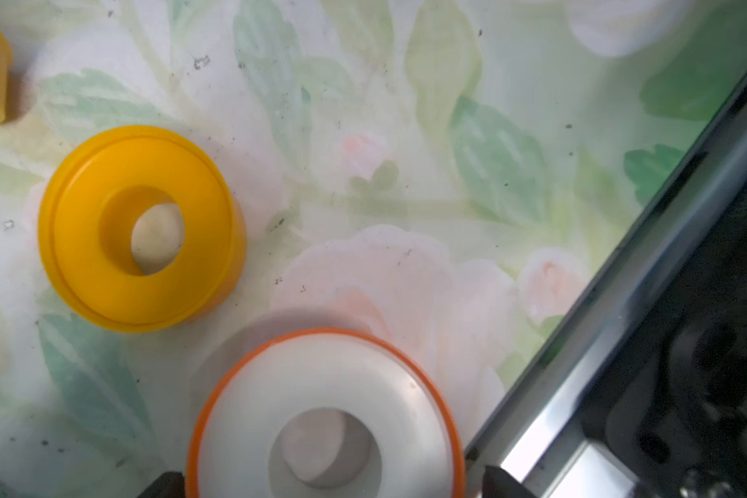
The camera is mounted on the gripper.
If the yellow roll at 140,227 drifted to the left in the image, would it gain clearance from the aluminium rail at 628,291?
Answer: yes
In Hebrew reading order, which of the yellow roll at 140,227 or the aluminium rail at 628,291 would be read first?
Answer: the aluminium rail
